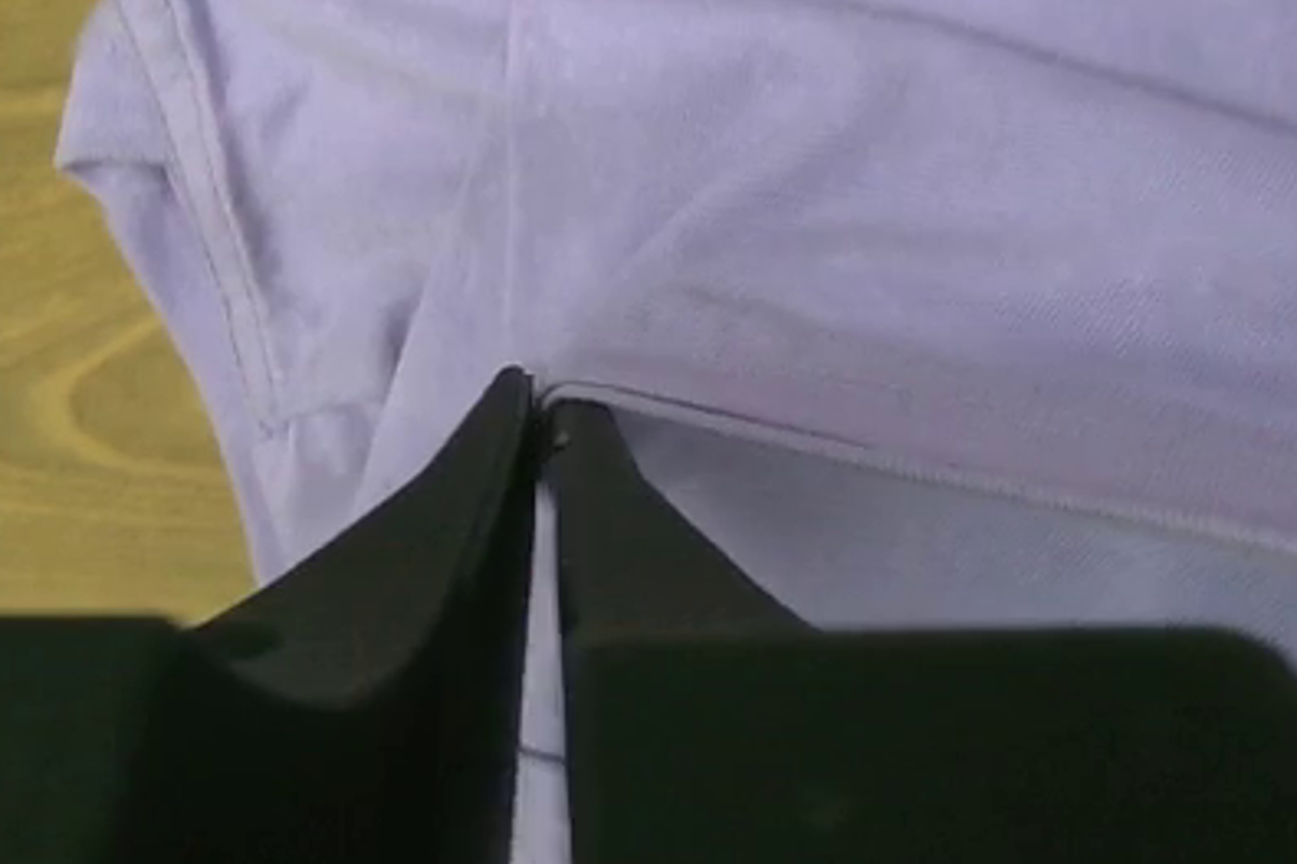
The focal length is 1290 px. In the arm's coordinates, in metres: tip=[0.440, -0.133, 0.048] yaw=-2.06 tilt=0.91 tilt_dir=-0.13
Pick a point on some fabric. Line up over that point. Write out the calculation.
Fabric: at (1058, 159)
Where the gripper would land: (603, 366)
Error right in the picture ≈ 0.054 m
Error up in the picture ≈ 0.026 m
Picture right, in the arm's axes = (cos(yaw), sin(yaw)) = (cos(-2.06), sin(-2.06)) = (-0.470, -0.883)
Picture up, in the arm's axes = (-sin(yaw), cos(yaw)) = (0.883, -0.470)
Move = error right × picture right + error up × picture up = 0.054 × (-0.470, -0.883) + 0.026 × (0.883, -0.470) = (-0.002, -0.060) m
New position = tip + move = (0.440, -0.133) + (-0.002, -0.060) = (0.438, -0.193) m
Length of the move = √((-0.002)² + (-0.060)²) = 0.060 m
Lined up already (within 0.02 m)? 0.060 ≥ 0.02, so no
